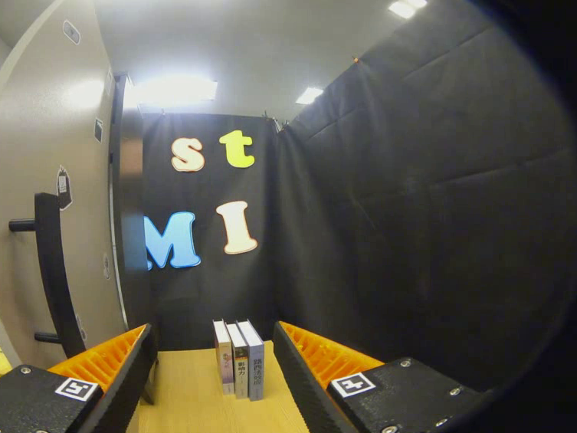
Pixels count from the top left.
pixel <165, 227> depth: 0.92 metres
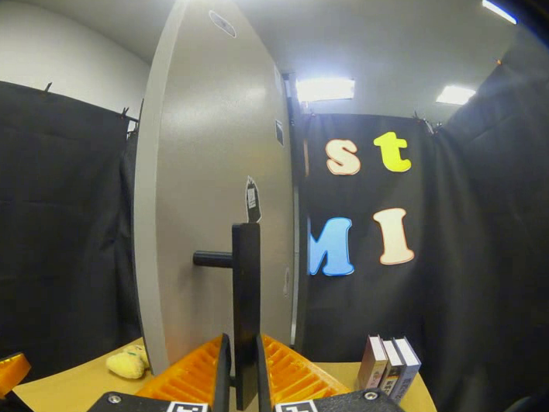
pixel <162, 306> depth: 0.10 metres
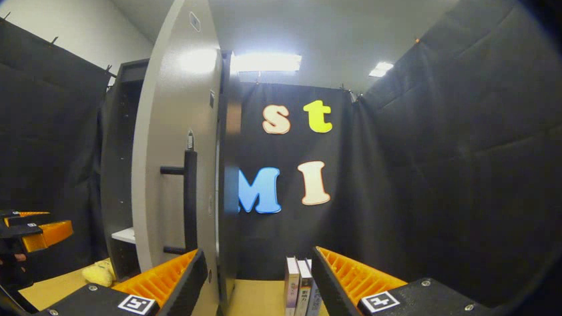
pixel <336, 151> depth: 1.16 metres
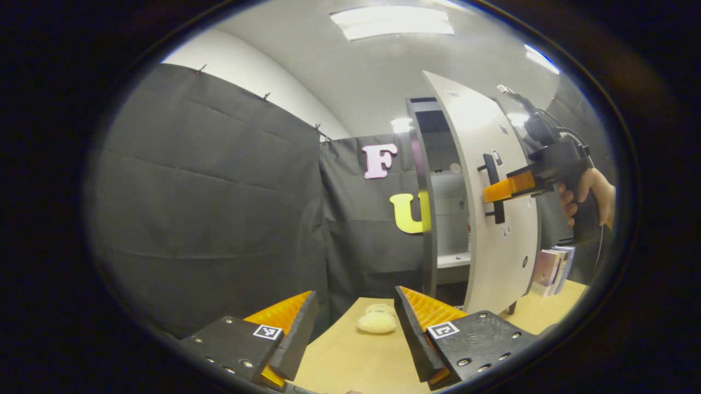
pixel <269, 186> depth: 1.02 metres
